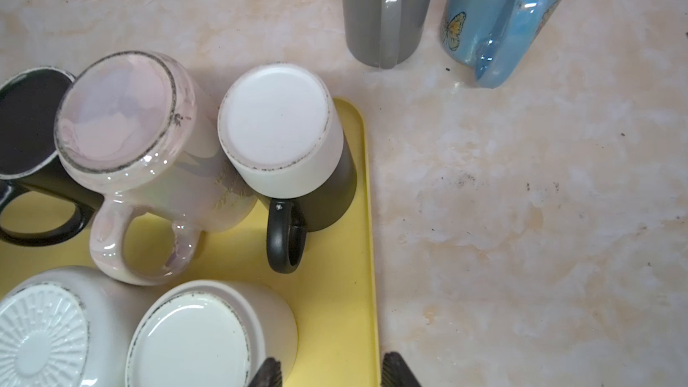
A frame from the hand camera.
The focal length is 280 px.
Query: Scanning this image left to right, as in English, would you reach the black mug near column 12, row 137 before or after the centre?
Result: Before
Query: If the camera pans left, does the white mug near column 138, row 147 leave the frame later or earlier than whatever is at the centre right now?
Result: Later
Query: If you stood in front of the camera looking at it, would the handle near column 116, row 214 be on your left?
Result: No
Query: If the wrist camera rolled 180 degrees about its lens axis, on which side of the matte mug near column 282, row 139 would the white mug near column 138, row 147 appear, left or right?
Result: Right
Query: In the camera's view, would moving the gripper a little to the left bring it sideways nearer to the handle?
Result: Yes
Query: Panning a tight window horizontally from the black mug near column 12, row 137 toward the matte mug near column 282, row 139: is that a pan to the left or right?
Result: Right
